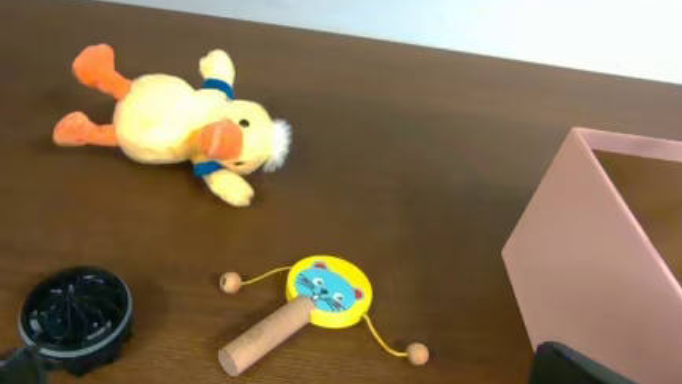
| the wooden handle @ <255, 342> distance from fingertips | 6.4 in |
| Euclidean distance to the yellow plush duck @ <179, 125> from fingertips | 10.4 in |
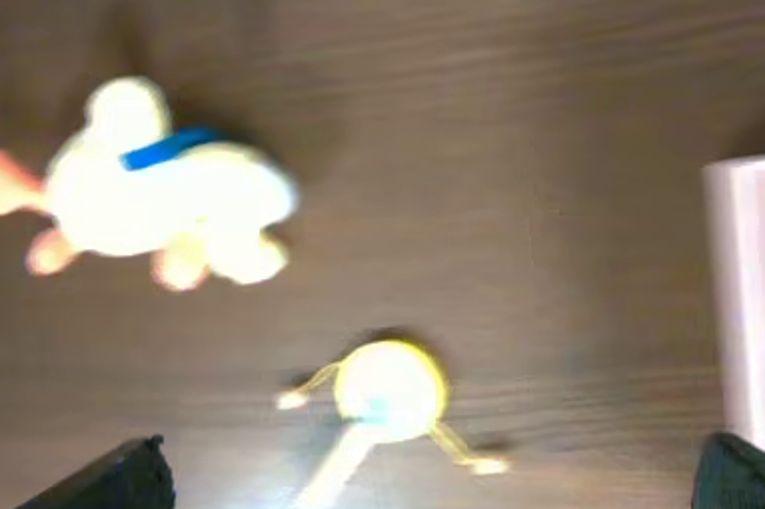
| the plush toy @ <158, 190> distance from fingertips | 9.9 in |
| Euclidean distance to the yellow disc @ <388, 388> from fingertips | 9.2 in |
